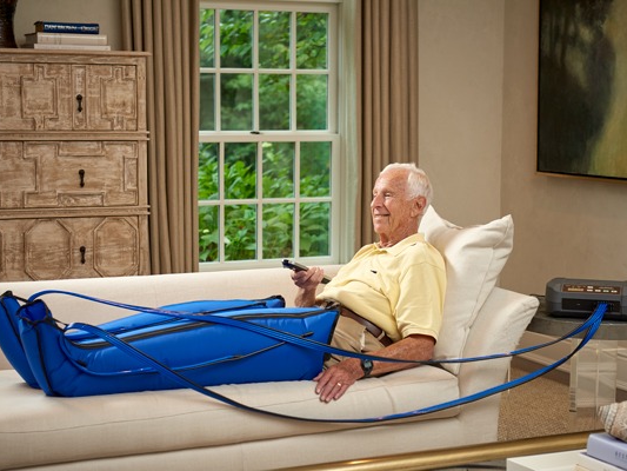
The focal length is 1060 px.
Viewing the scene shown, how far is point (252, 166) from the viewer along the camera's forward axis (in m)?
5.99

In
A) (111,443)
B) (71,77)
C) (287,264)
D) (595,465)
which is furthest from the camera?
(71,77)

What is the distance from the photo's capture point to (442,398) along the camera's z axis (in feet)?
11.3

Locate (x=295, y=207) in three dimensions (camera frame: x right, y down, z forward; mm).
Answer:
(-102, -159, 6070)

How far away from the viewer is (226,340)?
10.7 feet

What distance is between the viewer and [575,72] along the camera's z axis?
5.63 m

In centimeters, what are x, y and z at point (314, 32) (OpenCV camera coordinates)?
(1, -116, 602)

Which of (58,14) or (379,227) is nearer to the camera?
(379,227)

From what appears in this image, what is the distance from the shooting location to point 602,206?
5542 millimetres

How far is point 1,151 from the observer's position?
4822 mm

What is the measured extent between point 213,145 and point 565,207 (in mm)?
1979

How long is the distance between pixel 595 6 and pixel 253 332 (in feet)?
10.2

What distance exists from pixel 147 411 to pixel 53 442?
0.93ft

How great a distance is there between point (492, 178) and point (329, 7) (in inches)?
55.9

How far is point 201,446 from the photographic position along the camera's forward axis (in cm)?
319

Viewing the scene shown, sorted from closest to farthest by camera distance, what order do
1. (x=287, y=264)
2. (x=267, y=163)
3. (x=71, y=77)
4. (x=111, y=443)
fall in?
(x=111, y=443), (x=287, y=264), (x=71, y=77), (x=267, y=163)

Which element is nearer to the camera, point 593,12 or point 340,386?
point 340,386

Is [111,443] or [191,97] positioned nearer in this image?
[111,443]

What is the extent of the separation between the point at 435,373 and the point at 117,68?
2.34m

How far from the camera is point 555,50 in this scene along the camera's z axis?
5.78 meters

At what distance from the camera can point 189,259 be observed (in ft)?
18.2

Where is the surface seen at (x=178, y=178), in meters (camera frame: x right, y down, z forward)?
(-0.71, -0.30, 5.50)

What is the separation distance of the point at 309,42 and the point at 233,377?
3.12 metres
